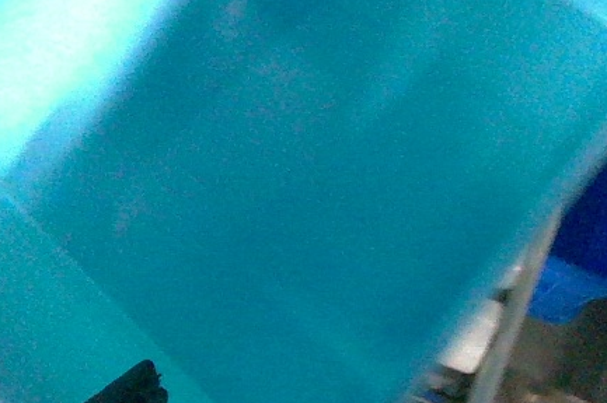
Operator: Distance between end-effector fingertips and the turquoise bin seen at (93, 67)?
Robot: Distance is 8.4 inches.
